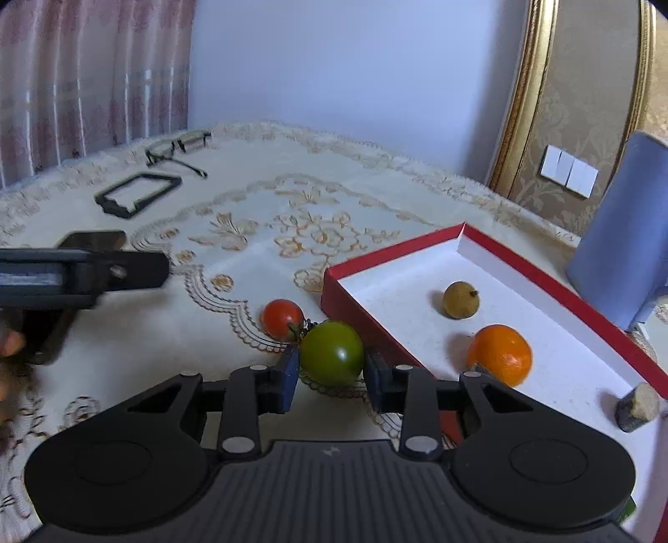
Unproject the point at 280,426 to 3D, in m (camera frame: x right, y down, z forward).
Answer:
(-0.026, 0.076, 0.148)

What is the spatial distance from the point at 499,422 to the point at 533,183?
883 mm

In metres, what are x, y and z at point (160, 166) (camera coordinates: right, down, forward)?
(-0.274, -0.180, 0.426)

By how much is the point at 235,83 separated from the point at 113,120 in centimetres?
50.4

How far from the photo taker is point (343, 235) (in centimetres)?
31.6

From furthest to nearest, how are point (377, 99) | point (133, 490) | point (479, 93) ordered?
point (377, 99)
point (479, 93)
point (133, 490)

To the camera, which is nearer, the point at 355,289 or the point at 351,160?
the point at 355,289

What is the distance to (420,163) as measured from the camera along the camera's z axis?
613mm

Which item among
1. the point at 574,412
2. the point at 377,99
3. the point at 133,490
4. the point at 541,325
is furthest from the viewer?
the point at 377,99

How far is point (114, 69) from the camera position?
73.8 centimetres

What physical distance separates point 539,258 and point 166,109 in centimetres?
141.6

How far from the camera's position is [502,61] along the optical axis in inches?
24.96

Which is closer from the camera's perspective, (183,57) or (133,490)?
(133,490)

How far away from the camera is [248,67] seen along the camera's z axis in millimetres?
938

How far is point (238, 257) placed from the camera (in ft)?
0.85

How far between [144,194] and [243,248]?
0.632ft

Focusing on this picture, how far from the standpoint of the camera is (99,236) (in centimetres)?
24.0

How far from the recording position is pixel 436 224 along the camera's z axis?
376mm

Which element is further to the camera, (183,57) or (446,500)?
(183,57)

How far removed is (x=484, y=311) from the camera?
243 millimetres

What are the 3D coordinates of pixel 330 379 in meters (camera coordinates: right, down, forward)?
(0.000, 0.051, 0.155)

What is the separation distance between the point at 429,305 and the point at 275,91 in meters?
1.03

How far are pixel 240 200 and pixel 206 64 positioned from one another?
1.09 metres
